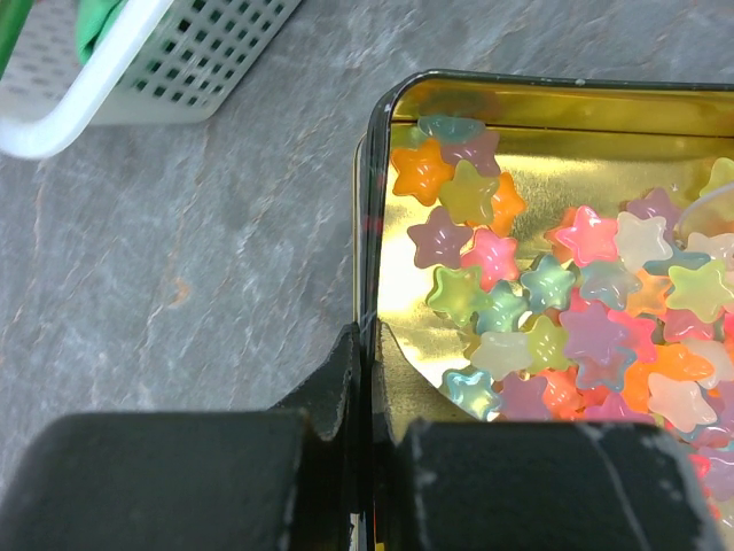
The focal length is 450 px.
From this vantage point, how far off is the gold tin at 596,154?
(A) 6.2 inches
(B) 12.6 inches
A
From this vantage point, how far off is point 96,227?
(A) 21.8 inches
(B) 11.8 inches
B
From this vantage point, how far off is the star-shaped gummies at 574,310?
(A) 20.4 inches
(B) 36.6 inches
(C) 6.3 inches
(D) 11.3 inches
C
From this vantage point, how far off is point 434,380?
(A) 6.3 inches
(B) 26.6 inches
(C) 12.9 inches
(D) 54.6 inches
A
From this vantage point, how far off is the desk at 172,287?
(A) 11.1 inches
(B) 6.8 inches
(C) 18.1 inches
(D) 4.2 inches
A
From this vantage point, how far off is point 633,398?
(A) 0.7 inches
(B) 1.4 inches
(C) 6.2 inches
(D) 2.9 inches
C
